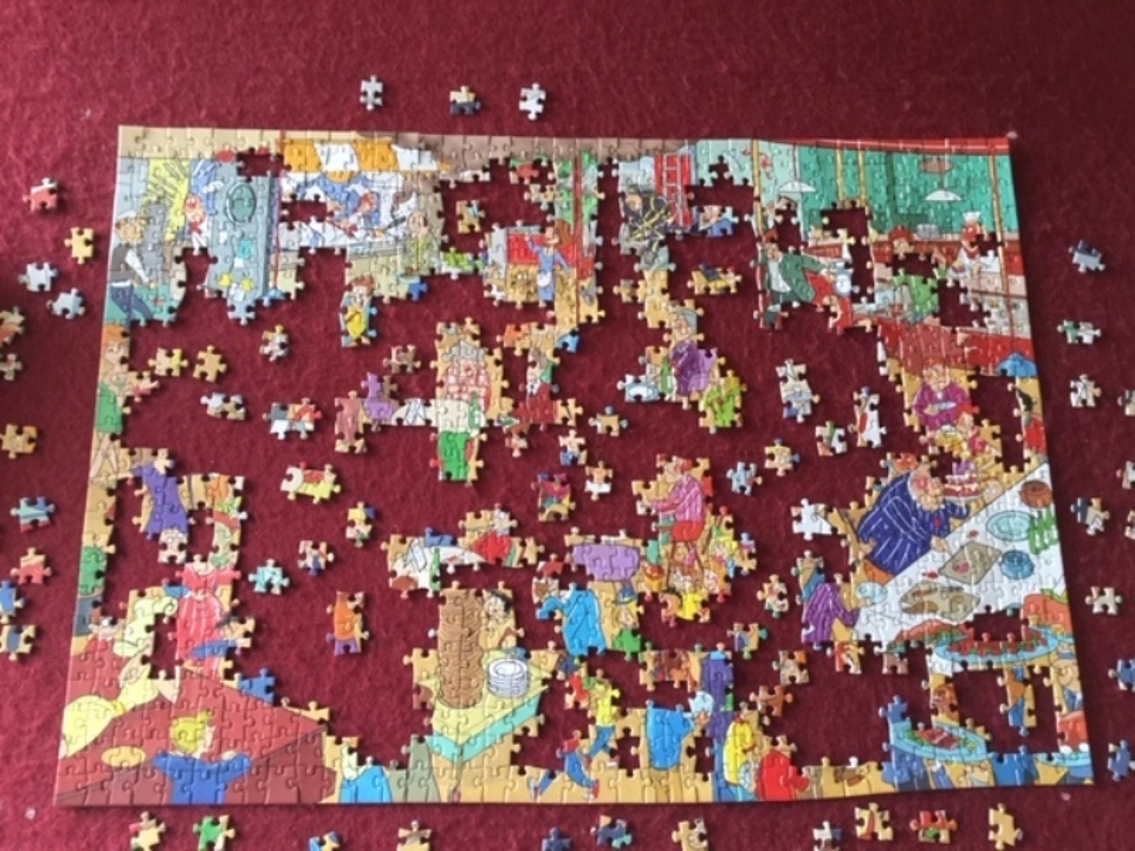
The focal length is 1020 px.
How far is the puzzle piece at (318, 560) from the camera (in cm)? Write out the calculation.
Edges: (298, 557), (334, 557)
True span ≈ 2.5 cm
Span in the image = 334 - 298 = 36 px
Distance from the camera = focal length * true span / span in the image = 1020 * 2.5 / 36 = 70.8 cm
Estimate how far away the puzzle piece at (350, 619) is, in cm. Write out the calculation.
Edges: (341, 591), (341, 655)
True span ≈ 4.3 cm
Span in the image = 655 - 591 = 64 px
Distance from the camera = focal length * true span / span in the image = 1020 * 4.3 / 64 = 68.5 cm
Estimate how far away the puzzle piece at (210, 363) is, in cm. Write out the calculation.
Edges: (210, 344), (210, 382)
True span ≈ 2.7 cm
Span in the image = 382 - 344 = 38 px
Distance from the camera = focal length * true span / span in the image = 1020 * 2.7 / 38 = 72.5 cm
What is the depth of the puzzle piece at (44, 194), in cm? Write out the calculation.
Edges: (24, 197), (58, 197)
True span ≈ 2.5 cm
Span in the image = 58 - 24 = 34 px
Distance from the camera = focal length * true span / span in the image = 1020 * 2.5 / 34 = 75.0 cm
